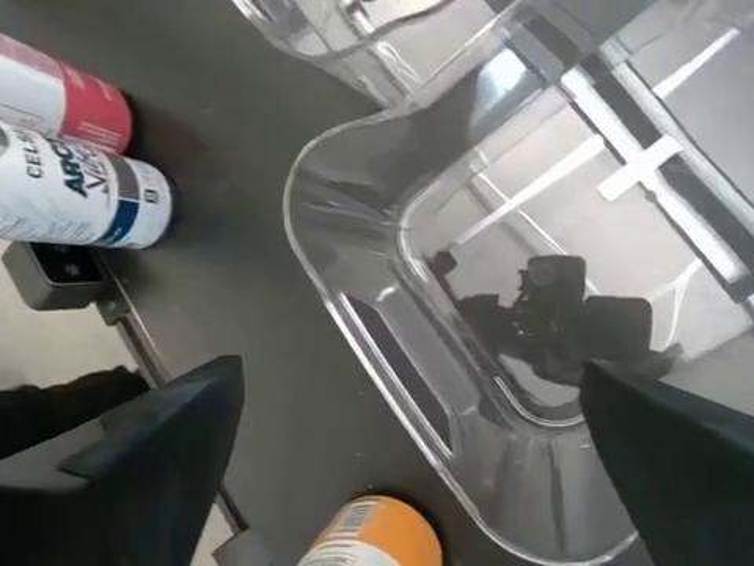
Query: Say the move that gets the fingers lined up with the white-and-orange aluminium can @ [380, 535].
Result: 0.4 centimetres to the left and 13.9 centimetres down in the gripper frame.
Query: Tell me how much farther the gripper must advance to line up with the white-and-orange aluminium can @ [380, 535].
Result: I'd say 8.8 centimetres.
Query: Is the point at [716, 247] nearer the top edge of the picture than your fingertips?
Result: Yes.
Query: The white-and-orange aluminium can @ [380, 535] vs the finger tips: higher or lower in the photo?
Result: In the photo, the white-and-orange aluminium can @ [380, 535] appears lower than the finger tips.
